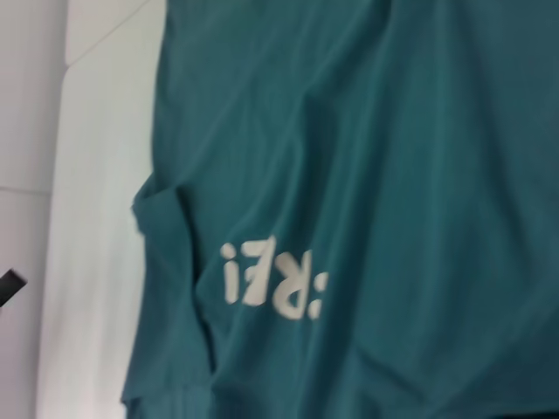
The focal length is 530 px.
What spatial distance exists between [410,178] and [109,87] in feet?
1.861

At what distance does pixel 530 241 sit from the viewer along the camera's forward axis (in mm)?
247

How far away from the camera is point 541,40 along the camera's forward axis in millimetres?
256

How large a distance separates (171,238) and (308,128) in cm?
20.8

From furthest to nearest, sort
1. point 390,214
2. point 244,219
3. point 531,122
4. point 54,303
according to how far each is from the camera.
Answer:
point 54,303 → point 244,219 → point 390,214 → point 531,122

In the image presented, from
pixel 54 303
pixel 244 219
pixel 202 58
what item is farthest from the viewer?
pixel 54 303

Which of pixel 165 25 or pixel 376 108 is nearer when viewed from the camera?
pixel 376 108

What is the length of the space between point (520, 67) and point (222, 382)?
0.946ft

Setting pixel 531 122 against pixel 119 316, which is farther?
pixel 119 316

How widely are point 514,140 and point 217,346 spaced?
0.284m

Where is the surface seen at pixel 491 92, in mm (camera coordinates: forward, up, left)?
(270, 60, -104)

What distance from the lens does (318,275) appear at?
351 millimetres

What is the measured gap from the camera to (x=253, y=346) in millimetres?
383

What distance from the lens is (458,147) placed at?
0.277 m

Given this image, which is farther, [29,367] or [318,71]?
[29,367]

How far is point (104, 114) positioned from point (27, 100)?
0.892 ft

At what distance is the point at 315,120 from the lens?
1.183 ft

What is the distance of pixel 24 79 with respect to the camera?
0.932 metres

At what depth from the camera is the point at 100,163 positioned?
74.4 centimetres

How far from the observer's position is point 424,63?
307mm

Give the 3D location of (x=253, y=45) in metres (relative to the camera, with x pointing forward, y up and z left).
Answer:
(0.446, 0.140, 0.026)

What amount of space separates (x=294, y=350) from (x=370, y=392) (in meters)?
0.073

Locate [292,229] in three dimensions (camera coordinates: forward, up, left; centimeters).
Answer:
(36.8, -1.2, -0.5)
